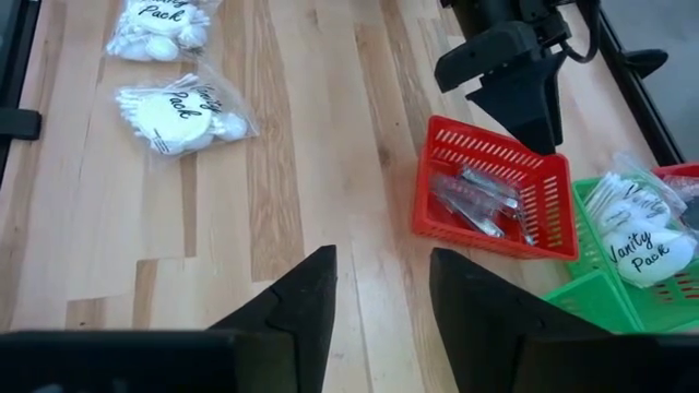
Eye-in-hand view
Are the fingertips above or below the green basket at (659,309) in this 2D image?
In the 2D image, the fingertips are above the green basket at (659,309).
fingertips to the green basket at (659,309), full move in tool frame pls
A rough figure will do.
The hand-frame displacement from the fingertips to the green basket at (659,309) is 31 cm to the right, 18 cm down and 21 cm forward.
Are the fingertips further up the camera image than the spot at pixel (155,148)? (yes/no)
No.
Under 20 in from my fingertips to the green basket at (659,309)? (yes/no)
Yes
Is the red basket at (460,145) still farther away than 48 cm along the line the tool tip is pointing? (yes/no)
No
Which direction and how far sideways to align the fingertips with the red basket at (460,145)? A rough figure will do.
Roughly 10 cm to the right for the red basket at (460,145).
